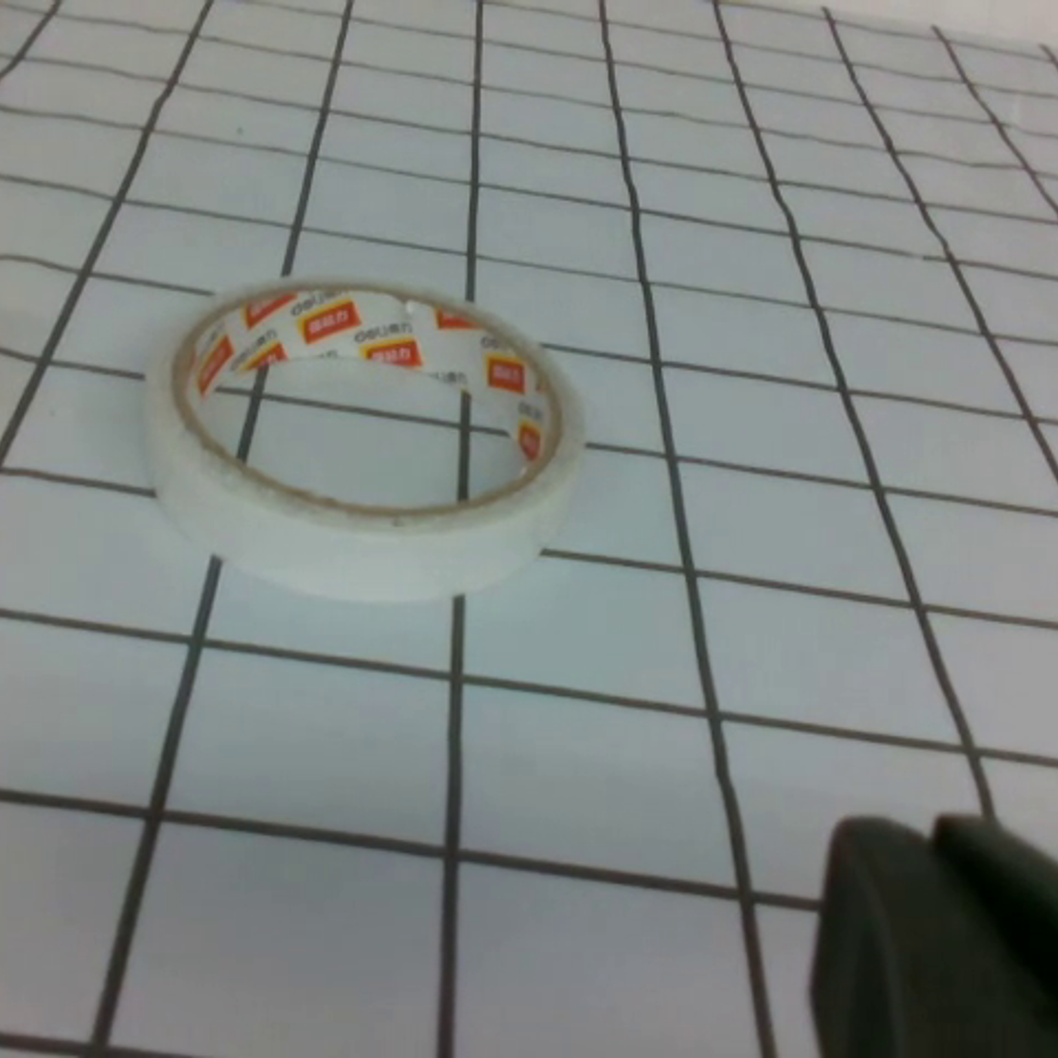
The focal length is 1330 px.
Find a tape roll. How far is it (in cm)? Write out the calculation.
Location: (318, 545)
Edges: (149, 422), (581, 460)
Size in pixels = √((581 - 149)² + (460 - 422)²) = 434 px
True size ≈ 8.9 cm
Distance = focal length × true size / size in pixels = 1330 × 8.9 / 434 = 27.3 cm
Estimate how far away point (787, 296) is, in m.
0.375
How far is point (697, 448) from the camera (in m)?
0.313
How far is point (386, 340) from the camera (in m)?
0.318
